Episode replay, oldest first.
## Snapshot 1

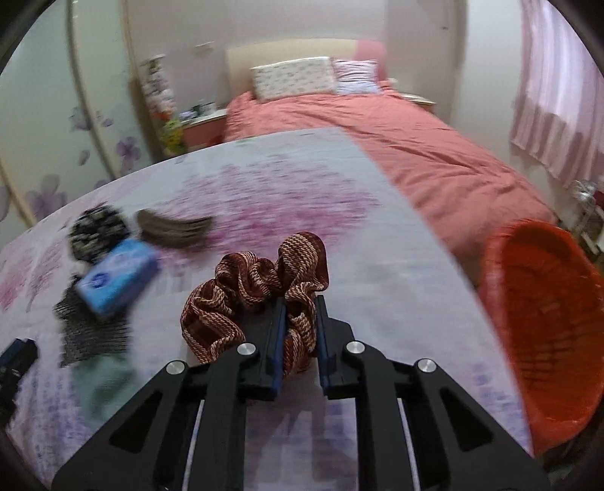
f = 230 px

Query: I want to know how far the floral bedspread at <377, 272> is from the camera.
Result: around 0.160 meters
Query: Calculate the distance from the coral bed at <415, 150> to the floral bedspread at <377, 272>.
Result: around 0.943 meters
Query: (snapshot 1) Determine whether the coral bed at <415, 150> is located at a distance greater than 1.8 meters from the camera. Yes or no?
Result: no
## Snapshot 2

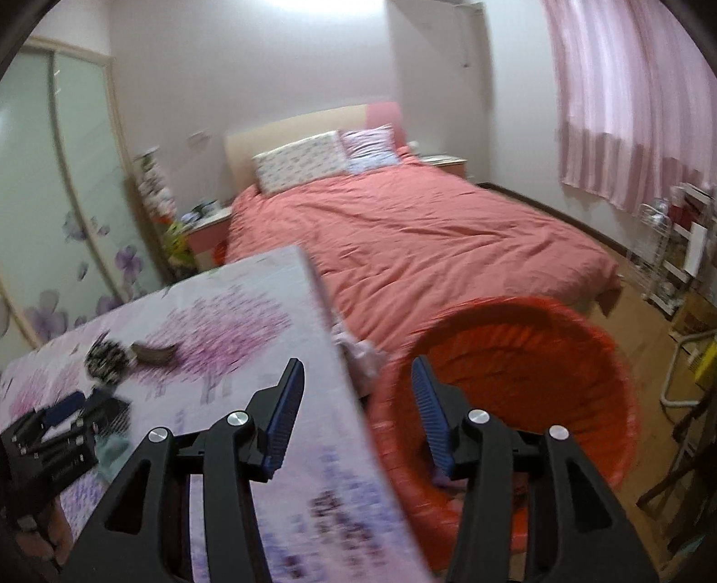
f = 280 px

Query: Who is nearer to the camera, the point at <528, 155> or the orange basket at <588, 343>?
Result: the orange basket at <588, 343>
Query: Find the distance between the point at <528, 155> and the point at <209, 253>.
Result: around 2.926 meters
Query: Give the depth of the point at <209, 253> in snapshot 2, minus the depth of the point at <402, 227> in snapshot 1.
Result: 1.686 meters
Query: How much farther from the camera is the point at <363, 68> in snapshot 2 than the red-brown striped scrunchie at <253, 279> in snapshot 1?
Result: 1.685 meters
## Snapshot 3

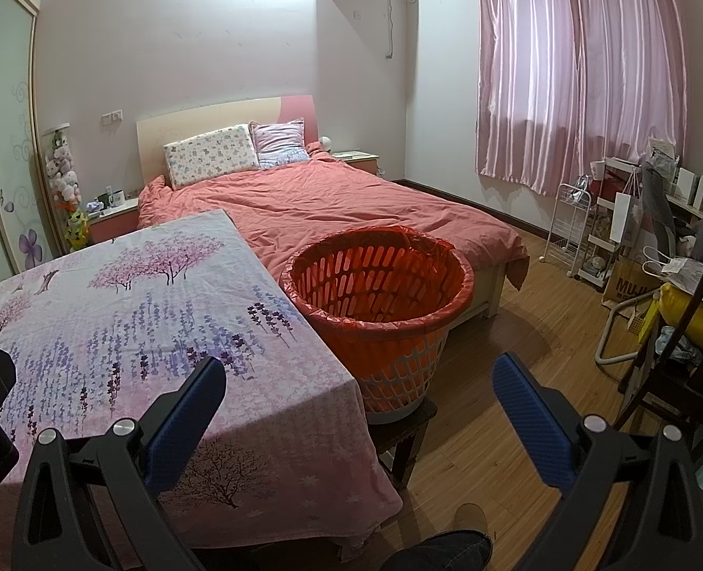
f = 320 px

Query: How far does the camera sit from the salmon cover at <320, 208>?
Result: around 1.453 meters
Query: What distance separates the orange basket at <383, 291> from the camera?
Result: around 0.603 meters
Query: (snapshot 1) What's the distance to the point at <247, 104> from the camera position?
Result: around 1.456 meters
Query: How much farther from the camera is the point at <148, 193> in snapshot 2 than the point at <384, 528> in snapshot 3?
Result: 0.909 meters
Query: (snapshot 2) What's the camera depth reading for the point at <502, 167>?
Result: around 2.477 meters
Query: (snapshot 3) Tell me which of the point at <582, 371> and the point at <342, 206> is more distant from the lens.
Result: the point at <342, 206>
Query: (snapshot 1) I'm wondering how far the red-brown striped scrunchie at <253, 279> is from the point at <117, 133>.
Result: around 1.881 meters
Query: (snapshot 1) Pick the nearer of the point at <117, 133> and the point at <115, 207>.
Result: the point at <115, 207>
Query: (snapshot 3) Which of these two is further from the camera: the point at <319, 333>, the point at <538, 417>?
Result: the point at <319, 333>
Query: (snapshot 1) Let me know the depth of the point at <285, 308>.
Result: around 0.102 meters
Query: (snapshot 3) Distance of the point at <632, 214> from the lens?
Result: around 1.207 meters
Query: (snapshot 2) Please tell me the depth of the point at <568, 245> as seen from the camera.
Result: around 0.820 meters
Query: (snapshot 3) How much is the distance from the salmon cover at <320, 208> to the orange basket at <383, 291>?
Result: around 0.948 meters
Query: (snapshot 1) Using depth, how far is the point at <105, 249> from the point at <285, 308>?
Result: around 0.187 meters
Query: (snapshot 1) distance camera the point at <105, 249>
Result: around 0.160 meters
